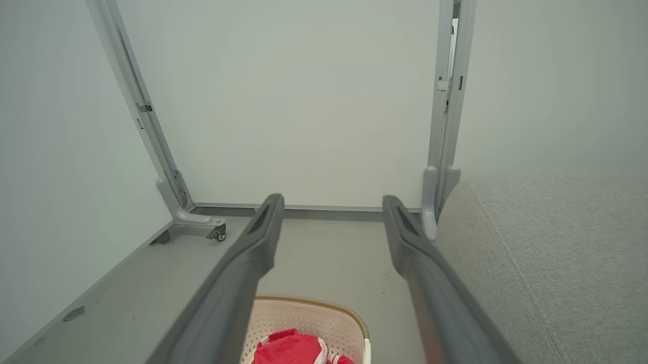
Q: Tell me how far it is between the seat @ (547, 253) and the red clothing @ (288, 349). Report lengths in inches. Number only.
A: 17.2
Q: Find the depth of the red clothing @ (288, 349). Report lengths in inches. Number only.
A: 18.0
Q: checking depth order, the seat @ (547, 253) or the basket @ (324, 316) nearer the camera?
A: seat
